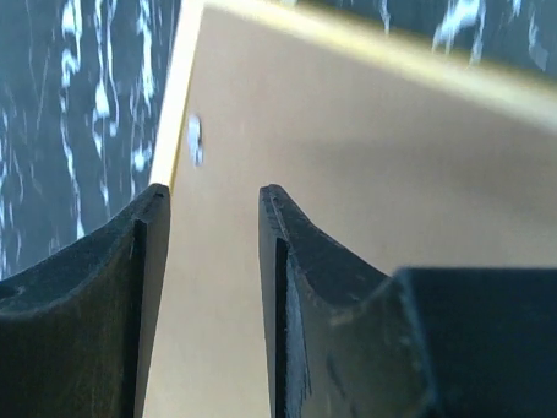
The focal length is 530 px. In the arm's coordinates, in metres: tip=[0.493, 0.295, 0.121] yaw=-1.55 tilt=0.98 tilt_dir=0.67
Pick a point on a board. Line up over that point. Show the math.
Board: pixel (456, 164)
Spot straight below the gripper: (363, 151)
Error right in the image ≈ 0.037 m
Error up in the image ≈ -0.001 m
Image right, in the arm's axes = (cos(yaw), sin(yaw)) = (cos(-1.55), sin(-1.55)) = (0.021, -1.000)
Image up, in the arm's axes = (-sin(yaw), cos(yaw)) = (1.000, 0.021)
Move = error right * image right + error up * image up = 0.037 * (0.021, -1.000) + (-0.001) * (1.000, 0.021) = (0.000, -0.037) m
Goal = tip + move = (0.493, 0.295) + (0.000, -0.037) = (0.493, 0.258) m
Distance to move = sqrt(0.000^2 + (-0.037)^2) = 0.037 m
Lined up to begin with (within 0.02 m)? 0.037 >= 0.02, so no
